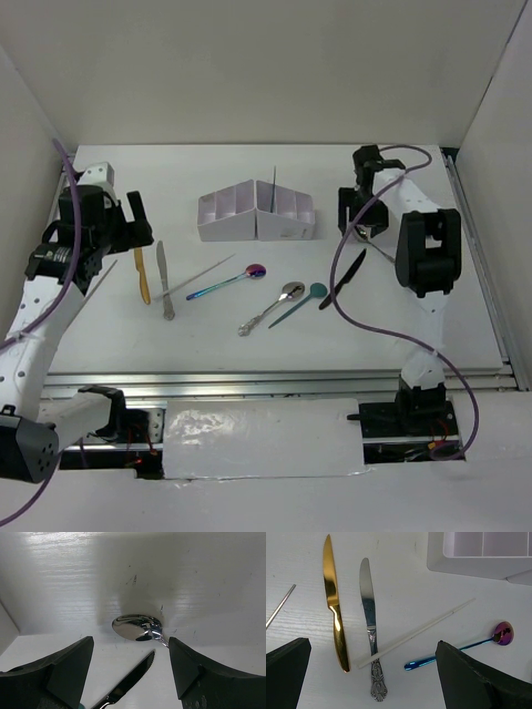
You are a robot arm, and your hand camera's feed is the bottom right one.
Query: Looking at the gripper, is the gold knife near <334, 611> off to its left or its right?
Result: Left.
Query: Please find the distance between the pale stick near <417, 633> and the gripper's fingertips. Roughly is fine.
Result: ~25 cm.
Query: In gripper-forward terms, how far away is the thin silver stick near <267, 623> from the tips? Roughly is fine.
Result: ~14 cm.
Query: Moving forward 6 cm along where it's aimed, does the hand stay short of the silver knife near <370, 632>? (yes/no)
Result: Yes.
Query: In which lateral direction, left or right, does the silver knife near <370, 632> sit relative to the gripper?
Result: Left.
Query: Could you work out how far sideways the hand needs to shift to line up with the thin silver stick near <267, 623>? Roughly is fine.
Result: 17 cm left.
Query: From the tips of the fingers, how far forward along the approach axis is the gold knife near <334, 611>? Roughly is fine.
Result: ~16 cm.
